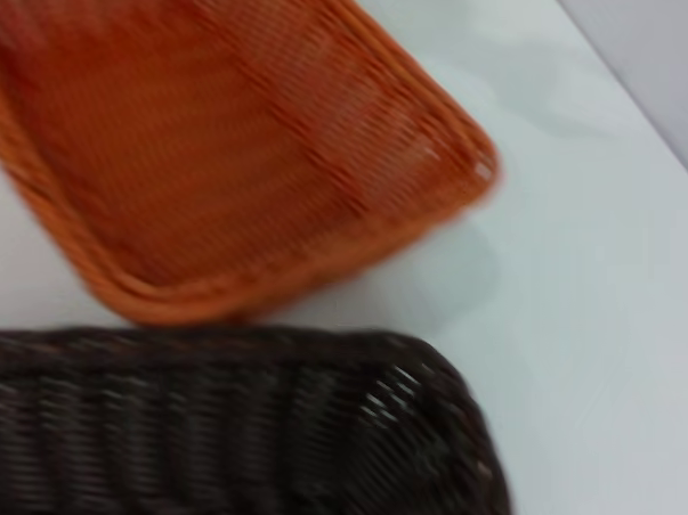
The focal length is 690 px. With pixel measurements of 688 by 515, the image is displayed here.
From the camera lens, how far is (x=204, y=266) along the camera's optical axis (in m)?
0.403

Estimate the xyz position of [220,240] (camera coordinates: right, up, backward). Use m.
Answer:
(-0.074, 0.010, -0.415)

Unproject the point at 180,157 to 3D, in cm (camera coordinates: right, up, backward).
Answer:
(-10.4, 6.4, -44.5)

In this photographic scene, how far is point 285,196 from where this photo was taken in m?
0.446

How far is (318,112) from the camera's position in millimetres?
474

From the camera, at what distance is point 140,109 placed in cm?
46.0

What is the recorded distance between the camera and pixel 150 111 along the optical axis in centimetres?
46.1

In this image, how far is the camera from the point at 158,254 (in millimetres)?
400

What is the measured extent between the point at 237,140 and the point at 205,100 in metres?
0.040

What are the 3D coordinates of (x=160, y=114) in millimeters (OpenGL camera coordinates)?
(-121, 95, -461)

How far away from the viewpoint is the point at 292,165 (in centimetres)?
46.3

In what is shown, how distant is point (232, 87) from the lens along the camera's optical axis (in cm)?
49.0

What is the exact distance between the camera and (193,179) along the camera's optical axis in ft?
1.432
